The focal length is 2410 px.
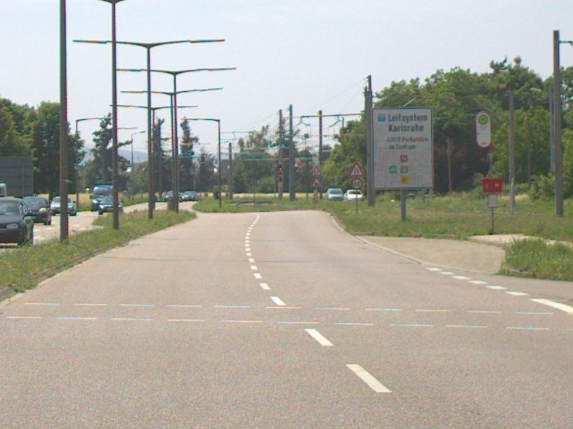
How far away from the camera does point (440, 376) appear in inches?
794

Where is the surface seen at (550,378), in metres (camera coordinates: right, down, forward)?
(2.20, 1.36, 20.15)

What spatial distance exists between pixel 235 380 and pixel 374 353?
3.57 metres

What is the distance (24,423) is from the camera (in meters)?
16.1

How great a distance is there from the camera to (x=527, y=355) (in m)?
23.1

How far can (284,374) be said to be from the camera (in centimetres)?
2028

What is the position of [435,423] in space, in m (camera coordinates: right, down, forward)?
(1.00, 1.40, 16.27)

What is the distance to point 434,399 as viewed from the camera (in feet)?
59.4

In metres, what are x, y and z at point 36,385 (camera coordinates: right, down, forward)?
(-1.98, 1.35, 18.99)

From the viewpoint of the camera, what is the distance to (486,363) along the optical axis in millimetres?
21795

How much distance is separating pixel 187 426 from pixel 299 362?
5671 millimetres

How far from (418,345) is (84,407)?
7.38 metres

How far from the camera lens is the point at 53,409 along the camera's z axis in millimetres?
16844

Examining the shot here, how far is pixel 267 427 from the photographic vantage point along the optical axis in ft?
52.5

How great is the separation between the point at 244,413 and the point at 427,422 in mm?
1290

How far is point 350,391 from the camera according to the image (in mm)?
18657

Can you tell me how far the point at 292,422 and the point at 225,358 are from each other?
19.3 feet

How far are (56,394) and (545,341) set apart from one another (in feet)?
28.3
